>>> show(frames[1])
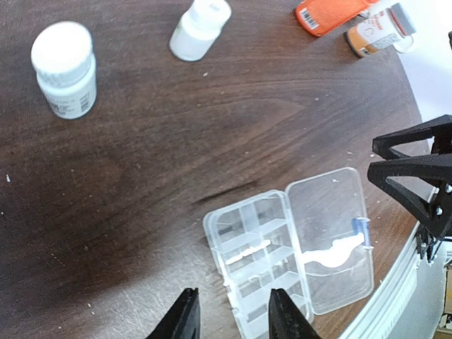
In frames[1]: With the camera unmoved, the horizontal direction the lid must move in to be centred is right.
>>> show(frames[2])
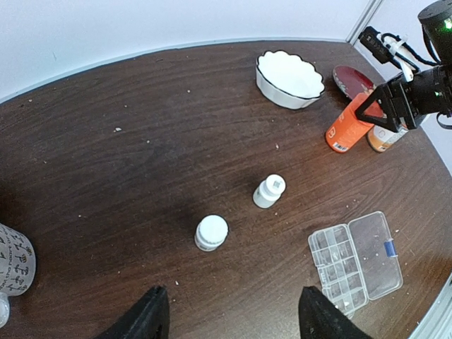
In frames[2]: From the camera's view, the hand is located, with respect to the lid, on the left.
